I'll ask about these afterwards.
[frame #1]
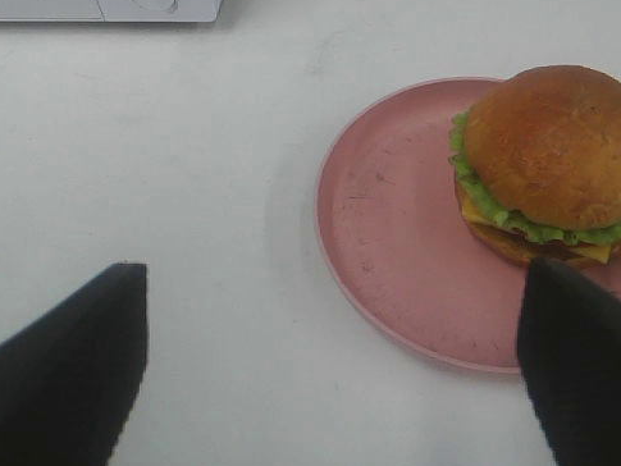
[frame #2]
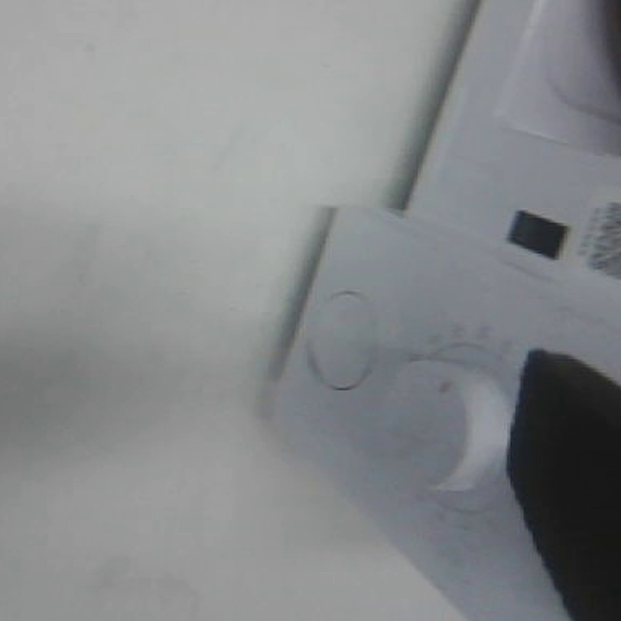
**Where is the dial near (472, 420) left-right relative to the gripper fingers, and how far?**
right 7.2 centimetres

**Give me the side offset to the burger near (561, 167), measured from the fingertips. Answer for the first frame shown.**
right 11.8 centimetres

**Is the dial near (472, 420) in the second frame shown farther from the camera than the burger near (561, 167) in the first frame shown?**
no

